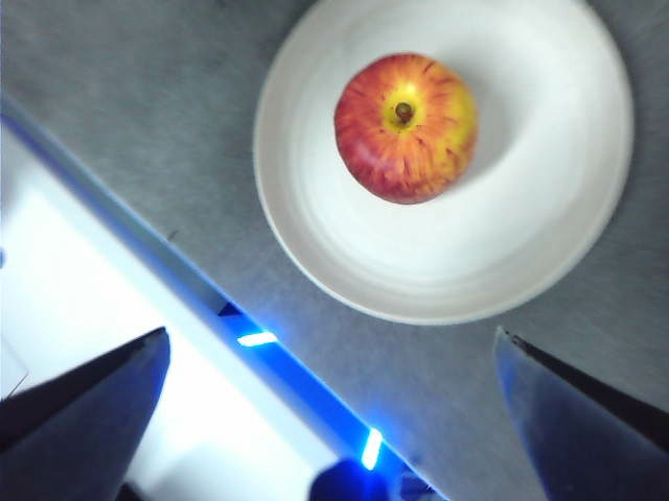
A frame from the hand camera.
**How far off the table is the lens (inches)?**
Around 11.3 in

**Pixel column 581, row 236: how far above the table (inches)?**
Around 0.7 in

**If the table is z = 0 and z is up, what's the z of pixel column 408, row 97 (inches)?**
Around 2.7 in

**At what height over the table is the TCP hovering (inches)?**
Around 6.6 in

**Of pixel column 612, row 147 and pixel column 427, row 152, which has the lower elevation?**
Pixel column 612, row 147

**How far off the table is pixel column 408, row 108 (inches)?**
Around 2.7 in

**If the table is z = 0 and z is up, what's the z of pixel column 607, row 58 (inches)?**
Around 0.8 in

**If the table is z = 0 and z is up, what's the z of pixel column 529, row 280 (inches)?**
Around 0.7 in

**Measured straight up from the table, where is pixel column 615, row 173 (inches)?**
Around 0.7 in

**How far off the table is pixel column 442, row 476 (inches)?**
Around 0.0 in

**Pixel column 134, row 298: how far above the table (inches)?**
Around 0.0 in

